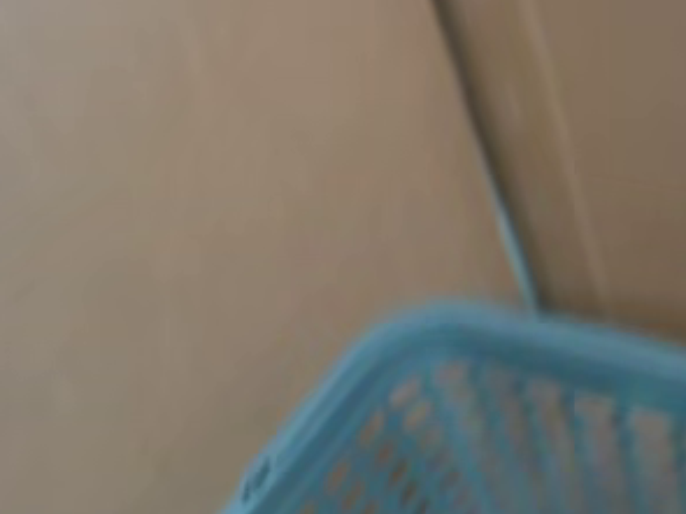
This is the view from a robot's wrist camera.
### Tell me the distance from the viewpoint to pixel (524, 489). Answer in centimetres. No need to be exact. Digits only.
56

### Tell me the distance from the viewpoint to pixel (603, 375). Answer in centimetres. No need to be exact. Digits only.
42

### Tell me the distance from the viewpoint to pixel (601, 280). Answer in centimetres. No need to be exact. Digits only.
68

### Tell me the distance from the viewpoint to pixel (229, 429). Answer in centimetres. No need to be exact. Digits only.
57

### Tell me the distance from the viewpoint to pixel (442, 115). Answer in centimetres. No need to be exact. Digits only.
67

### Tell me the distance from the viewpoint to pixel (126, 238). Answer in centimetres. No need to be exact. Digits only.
50

